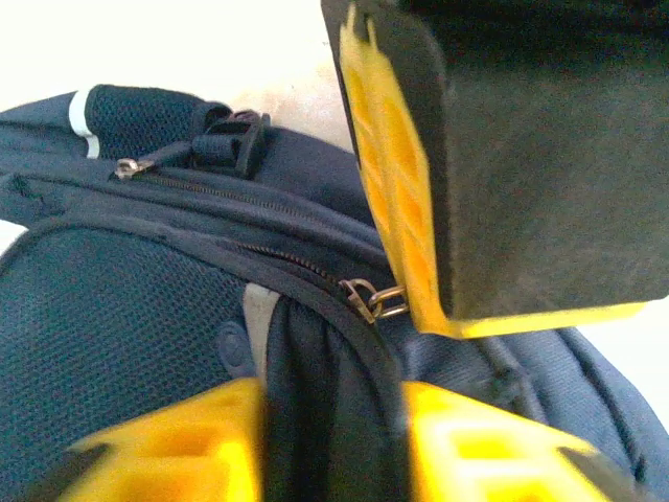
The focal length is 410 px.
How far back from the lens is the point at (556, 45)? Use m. 0.035 m
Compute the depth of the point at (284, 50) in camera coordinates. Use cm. 26.1 cm
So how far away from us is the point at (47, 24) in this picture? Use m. 0.354 m
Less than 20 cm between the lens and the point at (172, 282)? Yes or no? yes
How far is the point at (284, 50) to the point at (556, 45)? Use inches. 10.1 in
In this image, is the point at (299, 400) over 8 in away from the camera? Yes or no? no
